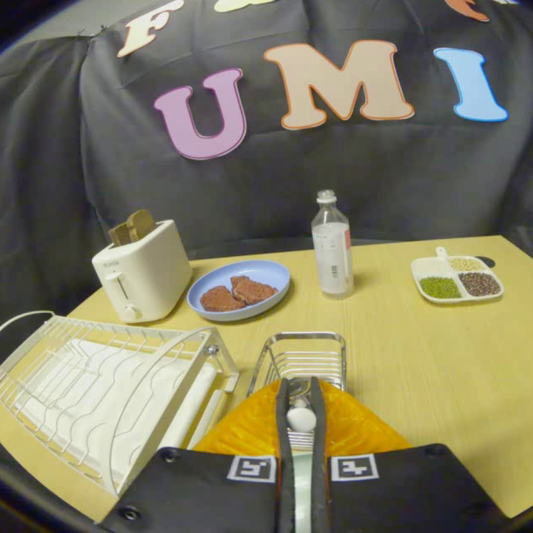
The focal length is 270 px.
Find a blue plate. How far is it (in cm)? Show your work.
Pixel: (269, 272)
Endpoints: (189, 304), (290, 276)
Size in the image = sqrt((290 - 189)**2 + (304 - 276)**2) = 105 px
True size ~ 20.3 cm
Depth = focal length * true size / size in the image = 270 * 20.3 / 105 = 52.2 cm
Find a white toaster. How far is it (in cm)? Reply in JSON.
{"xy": [142, 268], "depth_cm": 42.7}
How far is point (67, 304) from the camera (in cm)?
72.3
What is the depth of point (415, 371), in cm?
29.1
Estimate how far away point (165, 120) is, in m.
0.621
